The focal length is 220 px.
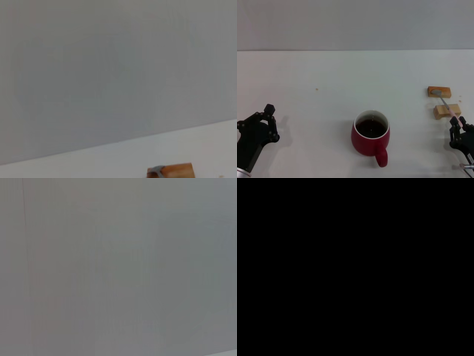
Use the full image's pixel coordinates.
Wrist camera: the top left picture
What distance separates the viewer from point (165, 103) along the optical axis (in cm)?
48.4

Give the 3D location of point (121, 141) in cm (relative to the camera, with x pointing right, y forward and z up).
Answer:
(0.5, 51.0, -11.9)

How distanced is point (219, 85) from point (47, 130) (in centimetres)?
38.6

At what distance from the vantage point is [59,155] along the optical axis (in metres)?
0.521

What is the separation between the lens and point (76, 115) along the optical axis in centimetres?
50.3

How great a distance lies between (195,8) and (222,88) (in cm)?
17.1

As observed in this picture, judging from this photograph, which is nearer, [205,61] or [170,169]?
[170,169]

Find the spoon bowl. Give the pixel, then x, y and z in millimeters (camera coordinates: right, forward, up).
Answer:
[157,172], at (55, 320, -118)

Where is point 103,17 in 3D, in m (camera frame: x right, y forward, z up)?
(-0.031, 0.451, 0.143)

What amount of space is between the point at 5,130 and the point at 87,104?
0.652 ft

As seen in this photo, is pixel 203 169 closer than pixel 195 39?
Yes

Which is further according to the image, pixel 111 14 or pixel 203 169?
pixel 111 14

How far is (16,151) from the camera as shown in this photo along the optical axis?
0.530m

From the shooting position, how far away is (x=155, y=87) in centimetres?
47.8

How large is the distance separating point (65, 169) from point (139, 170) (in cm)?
16.0

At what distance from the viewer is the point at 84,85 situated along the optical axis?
48.7 centimetres

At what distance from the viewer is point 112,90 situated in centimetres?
48.5

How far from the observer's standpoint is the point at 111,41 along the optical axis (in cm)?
46.3
